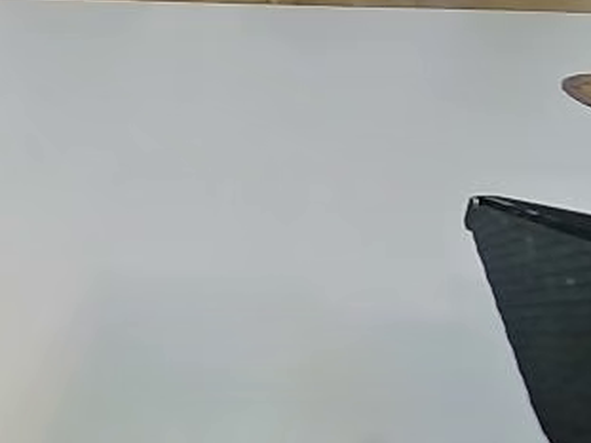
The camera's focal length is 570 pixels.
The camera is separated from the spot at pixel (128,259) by 16 cm.
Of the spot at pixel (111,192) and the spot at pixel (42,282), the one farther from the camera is the spot at pixel (111,192).
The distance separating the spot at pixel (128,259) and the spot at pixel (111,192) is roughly 4 cm.
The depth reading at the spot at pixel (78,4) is 34 cm.
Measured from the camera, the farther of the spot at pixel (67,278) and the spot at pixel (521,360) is the spot at pixel (67,278).
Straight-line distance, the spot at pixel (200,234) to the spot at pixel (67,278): 4 cm.
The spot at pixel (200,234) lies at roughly 18 cm from the camera.
